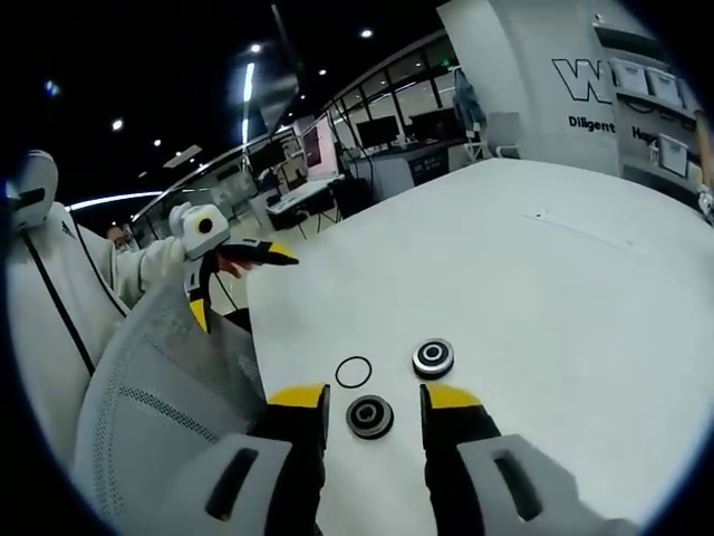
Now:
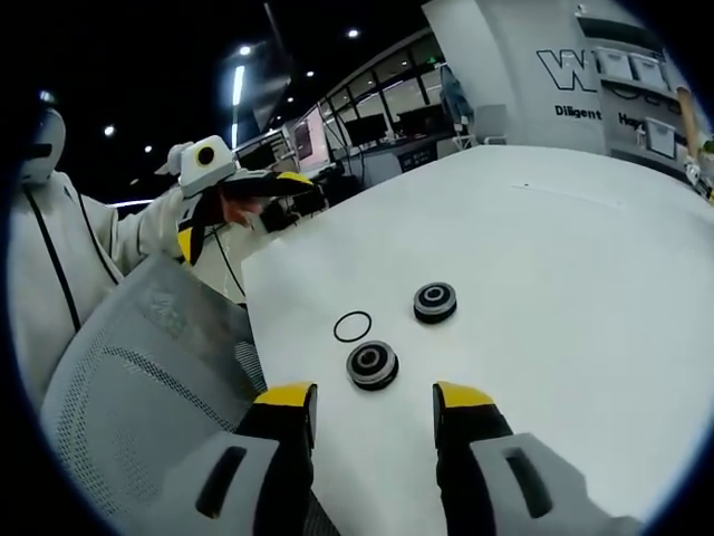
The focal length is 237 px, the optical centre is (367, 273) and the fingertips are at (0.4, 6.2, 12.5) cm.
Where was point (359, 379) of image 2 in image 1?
[358, 431]
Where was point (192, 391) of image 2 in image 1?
[202, 424]
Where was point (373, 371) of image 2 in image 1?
[370, 425]
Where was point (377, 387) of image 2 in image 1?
[374, 437]
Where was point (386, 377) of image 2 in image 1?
[382, 430]
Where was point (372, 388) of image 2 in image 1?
[369, 437]
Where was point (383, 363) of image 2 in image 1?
[379, 418]
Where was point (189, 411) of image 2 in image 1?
[200, 444]
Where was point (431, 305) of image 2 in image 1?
[429, 364]
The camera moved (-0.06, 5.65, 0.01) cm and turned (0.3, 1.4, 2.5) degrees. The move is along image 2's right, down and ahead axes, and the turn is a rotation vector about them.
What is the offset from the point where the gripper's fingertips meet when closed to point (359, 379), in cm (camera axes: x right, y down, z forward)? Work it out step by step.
In image 1: (358, 431)
Lens distortion: too large to triangulate
Depth ≈ 17.2 cm
Right of the camera ≈ -0.6 cm
Down from the camera ≈ 8.2 cm
From the fingertips = (right, down, depth) - fingertips = (-0.6, 8.2, 17.2) - (0.4, 6.2, 12.5) = (-1.0, 2.0, 4.7) cm
Would closing now pinch that exact spot? no
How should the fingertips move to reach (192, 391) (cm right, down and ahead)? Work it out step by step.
In image 1: (202, 424)
Lens distortion: too large to triangulate
Depth ≈ 16.0 cm
Right of the camera ≈ -16.9 cm
Down from the camera ≈ 11.3 cm
From the fingertips = (right, down, depth) - fingertips = (-16.9, 11.3, 16.0) - (0.4, 6.2, 12.5) = (-17.3, 5.1, 3.5) cm
Would closing now pinch that exact spot? no
